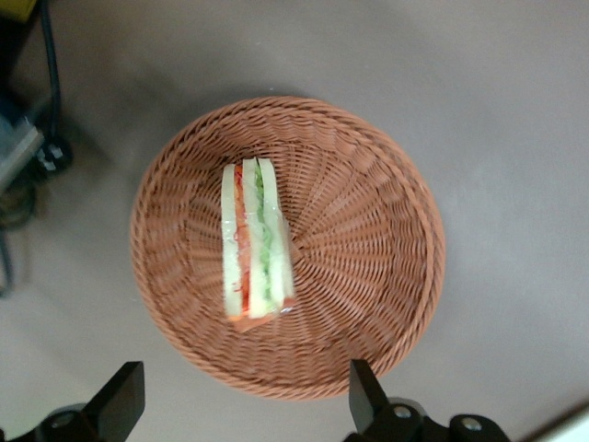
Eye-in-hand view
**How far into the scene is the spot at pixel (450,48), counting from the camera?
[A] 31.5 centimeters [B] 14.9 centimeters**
[A] 31.5 centimeters

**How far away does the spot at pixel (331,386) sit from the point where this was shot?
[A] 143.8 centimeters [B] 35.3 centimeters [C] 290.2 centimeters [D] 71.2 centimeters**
[B] 35.3 centimeters

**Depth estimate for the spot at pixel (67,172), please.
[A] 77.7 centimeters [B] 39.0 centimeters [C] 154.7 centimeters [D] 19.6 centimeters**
[B] 39.0 centimeters

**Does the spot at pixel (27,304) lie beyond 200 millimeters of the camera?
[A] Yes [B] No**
[A] Yes

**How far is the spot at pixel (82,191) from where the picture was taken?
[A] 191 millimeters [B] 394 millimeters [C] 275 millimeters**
[B] 394 millimeters

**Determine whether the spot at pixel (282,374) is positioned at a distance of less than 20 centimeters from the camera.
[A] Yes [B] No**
[B] No

